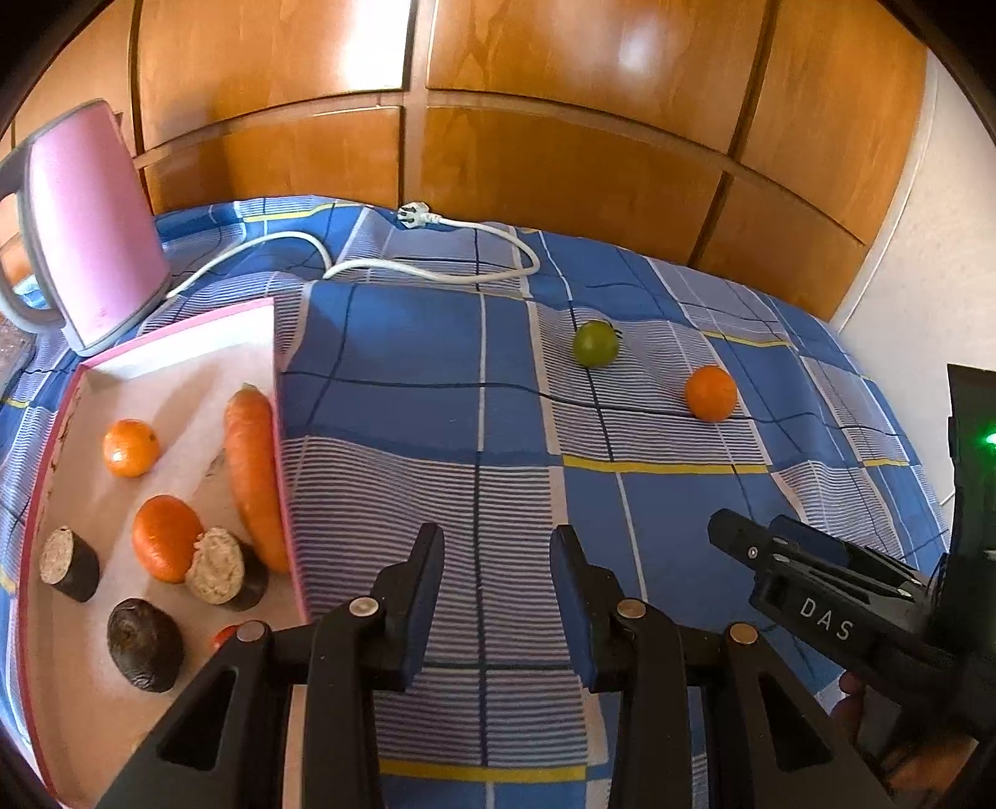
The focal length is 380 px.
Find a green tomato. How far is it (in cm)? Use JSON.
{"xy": [596, 341], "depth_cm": 24.6}
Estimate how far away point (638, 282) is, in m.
0.344
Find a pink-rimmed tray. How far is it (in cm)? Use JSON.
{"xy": [174, 378], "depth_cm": 19.6}
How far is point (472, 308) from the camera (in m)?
0.273
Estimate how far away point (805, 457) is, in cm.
23.5
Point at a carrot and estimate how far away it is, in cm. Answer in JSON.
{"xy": [250, 456], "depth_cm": 14.8}
